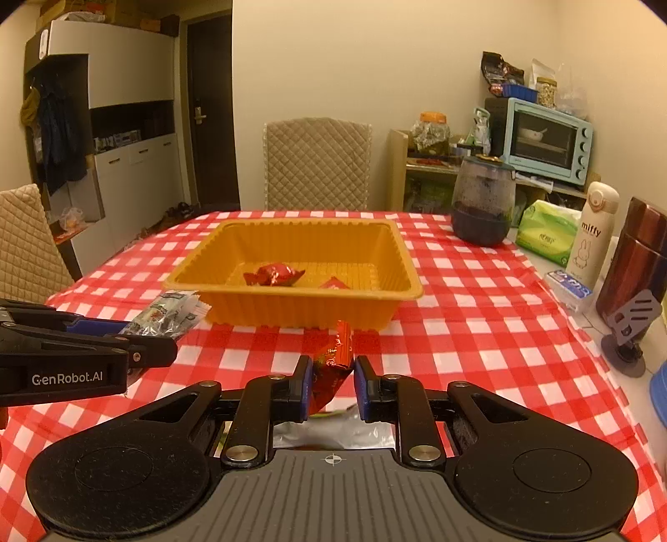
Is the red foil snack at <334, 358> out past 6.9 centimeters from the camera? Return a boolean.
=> true
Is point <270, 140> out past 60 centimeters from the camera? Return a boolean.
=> true
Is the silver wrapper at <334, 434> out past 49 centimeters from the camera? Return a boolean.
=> false
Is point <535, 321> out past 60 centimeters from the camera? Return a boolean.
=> false
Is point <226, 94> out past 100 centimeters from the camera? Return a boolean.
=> true
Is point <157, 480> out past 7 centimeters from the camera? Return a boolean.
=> false
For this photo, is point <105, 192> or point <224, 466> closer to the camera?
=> point <224, 466>
